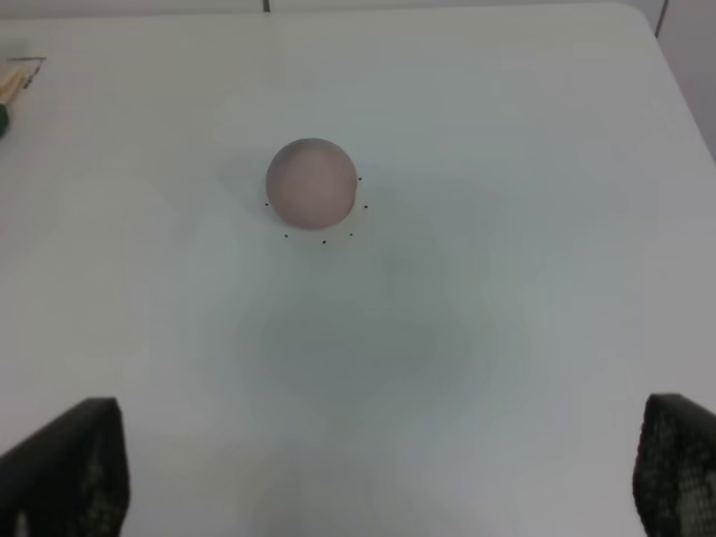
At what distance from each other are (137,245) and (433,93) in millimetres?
284

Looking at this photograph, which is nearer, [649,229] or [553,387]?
[553,387]

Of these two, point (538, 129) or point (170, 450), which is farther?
point (538, 129)

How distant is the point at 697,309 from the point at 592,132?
182 mm

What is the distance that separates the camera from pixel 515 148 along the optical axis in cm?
54.6

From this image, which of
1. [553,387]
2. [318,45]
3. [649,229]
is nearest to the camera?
[553,387]

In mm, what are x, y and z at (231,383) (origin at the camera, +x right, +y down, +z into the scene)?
(-77, 67, 405)

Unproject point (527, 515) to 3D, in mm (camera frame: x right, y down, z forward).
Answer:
(86, 126, 353)

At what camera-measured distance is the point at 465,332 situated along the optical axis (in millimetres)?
428

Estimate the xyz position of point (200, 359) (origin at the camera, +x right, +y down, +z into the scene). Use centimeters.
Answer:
(-9.7, 5.5, 41.6)

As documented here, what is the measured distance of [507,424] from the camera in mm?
386

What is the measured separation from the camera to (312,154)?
18.52 inches

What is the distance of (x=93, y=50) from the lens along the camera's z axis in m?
0.64

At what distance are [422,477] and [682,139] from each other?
363 mm

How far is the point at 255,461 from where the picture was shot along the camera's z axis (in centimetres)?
37.2

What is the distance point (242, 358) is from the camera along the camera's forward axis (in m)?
0.42

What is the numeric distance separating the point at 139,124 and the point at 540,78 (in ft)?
1.14

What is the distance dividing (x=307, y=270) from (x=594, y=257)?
197 mm

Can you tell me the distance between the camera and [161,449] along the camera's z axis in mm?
378

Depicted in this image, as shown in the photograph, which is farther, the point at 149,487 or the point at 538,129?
the point at 538,129

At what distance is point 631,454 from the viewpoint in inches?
14.71

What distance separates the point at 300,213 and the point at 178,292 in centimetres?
9.9

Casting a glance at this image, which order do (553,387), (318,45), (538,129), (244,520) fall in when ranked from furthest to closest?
1. (318,45)
2. (538,129)
3. (553,387)
4. (244,520)
